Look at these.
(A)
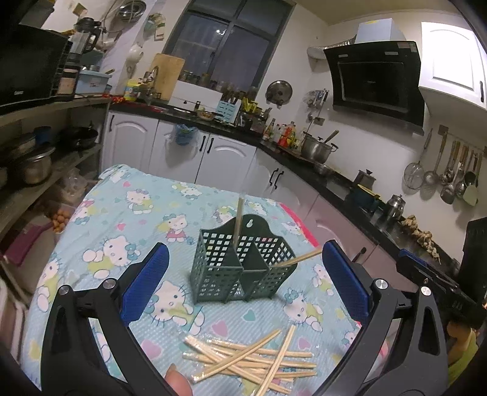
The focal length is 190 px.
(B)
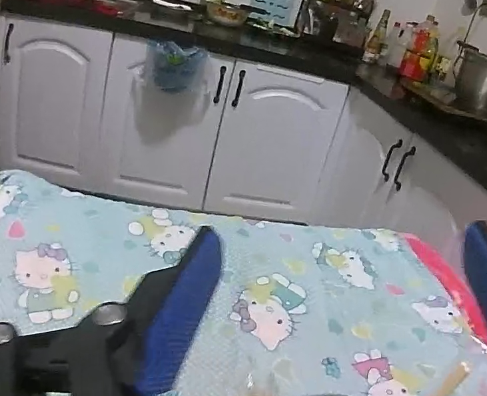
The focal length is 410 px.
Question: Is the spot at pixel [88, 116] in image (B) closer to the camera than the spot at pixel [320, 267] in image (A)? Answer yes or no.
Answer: no

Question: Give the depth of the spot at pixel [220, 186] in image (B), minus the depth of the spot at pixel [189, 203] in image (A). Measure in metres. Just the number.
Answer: 0.92

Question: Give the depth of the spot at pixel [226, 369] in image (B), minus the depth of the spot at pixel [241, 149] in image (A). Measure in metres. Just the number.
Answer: -1.09

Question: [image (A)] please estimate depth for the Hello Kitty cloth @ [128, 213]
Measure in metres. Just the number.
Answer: 0.43

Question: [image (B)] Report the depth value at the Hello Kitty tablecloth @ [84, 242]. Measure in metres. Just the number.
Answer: 0.54

